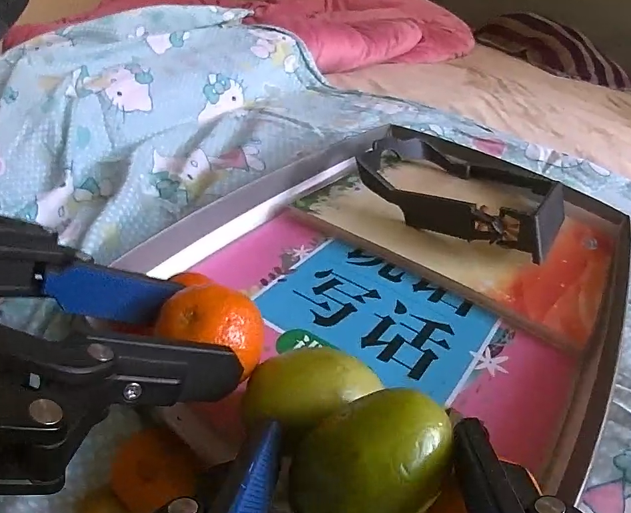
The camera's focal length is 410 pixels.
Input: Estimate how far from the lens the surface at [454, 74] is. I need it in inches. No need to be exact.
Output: ~32 in.
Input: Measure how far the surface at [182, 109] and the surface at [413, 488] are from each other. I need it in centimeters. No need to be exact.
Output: ~47 cm.
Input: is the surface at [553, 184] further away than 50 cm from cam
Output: No.
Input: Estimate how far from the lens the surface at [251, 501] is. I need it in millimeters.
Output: ~82 mm.
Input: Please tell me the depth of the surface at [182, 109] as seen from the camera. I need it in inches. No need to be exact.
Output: ~18 in.
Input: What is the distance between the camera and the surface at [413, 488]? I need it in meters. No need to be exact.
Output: ~0.09 m.
